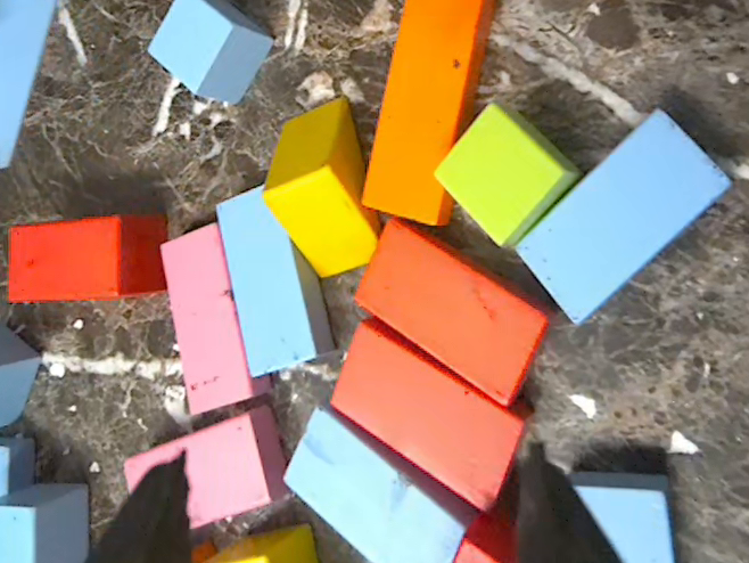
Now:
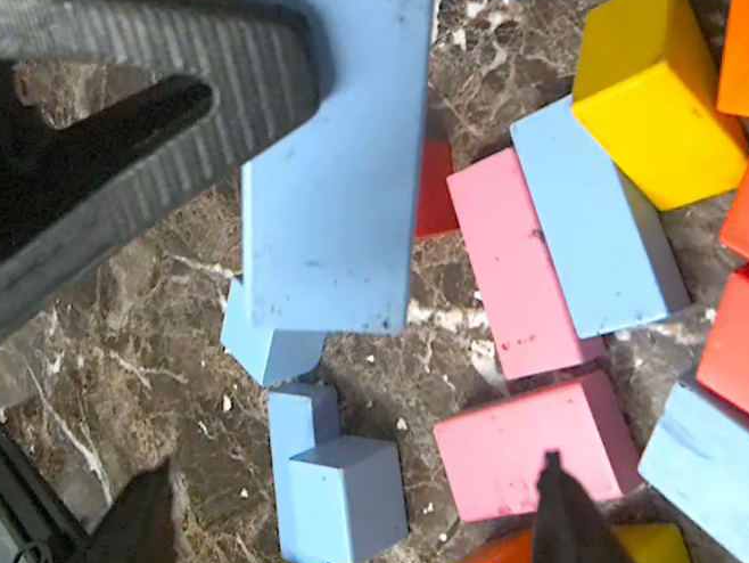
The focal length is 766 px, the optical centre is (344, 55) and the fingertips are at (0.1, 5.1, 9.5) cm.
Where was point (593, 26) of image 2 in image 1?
[286, 133]
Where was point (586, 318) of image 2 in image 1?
[258, 360]
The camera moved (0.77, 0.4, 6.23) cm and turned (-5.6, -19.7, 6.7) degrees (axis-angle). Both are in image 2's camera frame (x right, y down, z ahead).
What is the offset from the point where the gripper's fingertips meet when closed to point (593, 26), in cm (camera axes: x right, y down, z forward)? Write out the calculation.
In image 1: (286, 133)
Lens distortion: small
With the camera's turn undone = (286, 133) rotated by (5.6, 19.7, -6.7) degrees = (559, 49)
Disparity in x = 559 - 593 = -34 px
Pixels from centre = 559 - 344 = 215 px
Depth = (focal length · move right - pixels from centre · move ahead) / disparity = (766 · 0.77 - 215 · 6.23) / (-34) = (589.82 - 1339.45) / (-34) = -749.63 / (-34) = 22.0 cm
Right of the camera = (x - centre x) · depth / focal length = (593 - 344) · 22.0 / 766 = 7.2 cm
Down from the camera = (y - centre y) · depth / focal length = (26 - 55) · 22.0 / 766 = -0.8 cm
Offset = (right, down, depth) - fingertips = (7.2, -0.8, 22.0) - (0.1, 5.1, 9.5) = (7.1, -5.9, 12.5) cm
Between the fingers? no
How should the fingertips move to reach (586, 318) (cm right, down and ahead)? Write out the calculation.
In image 1: (258, 360)
Lens distortion: small, but non-square pixels can throw off triangulation
Estimated depth ≈ 21.4 cm
Right of the camera ≈ 6.8 cm
Down from the camera ≈ 6.8 cm
Offset = (right, down, depth) - fingertips = (6.8, 6.8, 21.4) - (0.1, 5.1, 9.5) = (6.7, 1.7, 11.9) cm
Between the fingers? no
